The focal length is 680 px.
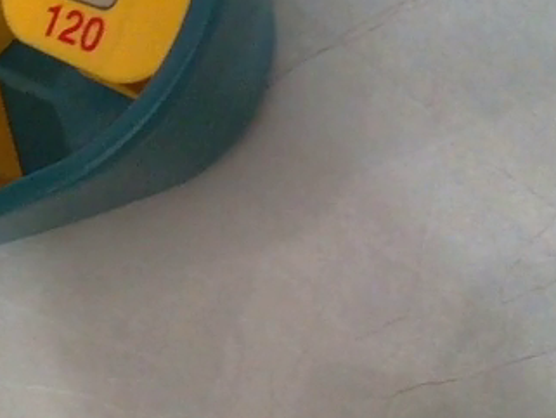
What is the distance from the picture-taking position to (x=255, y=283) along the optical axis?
18.4 centimetres

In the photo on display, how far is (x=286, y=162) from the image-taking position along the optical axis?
186 mm

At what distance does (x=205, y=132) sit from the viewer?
0.544 ft

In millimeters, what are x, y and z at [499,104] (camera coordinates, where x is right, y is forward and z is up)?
(52, 172, 24)

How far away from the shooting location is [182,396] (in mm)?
187

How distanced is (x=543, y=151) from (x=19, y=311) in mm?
155

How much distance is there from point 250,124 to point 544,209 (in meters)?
0.077

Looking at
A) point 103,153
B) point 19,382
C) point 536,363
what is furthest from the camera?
point 19,382

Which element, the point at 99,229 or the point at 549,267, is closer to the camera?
the point at 549,267

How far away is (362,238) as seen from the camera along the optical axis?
0.581 ft

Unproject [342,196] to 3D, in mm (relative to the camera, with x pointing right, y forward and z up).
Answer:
(16, 180, 3)

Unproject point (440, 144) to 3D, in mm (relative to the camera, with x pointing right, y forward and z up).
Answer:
(39, 174, 15)

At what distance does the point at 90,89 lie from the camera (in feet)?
0.676

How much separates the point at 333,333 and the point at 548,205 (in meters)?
0.058

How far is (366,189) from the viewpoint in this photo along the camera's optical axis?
17.9 centimetres

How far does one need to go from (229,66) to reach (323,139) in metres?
0.046

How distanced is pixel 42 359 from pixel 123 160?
0.096m

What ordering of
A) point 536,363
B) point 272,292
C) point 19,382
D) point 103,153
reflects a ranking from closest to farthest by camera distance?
1. point 103,153
2. point 536,363
3. point 272,292
4. point 19,382

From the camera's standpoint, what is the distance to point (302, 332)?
179 millimetres

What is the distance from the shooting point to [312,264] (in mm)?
180

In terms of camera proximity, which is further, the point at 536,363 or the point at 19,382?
the point at 19,382

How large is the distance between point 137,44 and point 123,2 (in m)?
0.012

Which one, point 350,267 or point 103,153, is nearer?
point 103,153
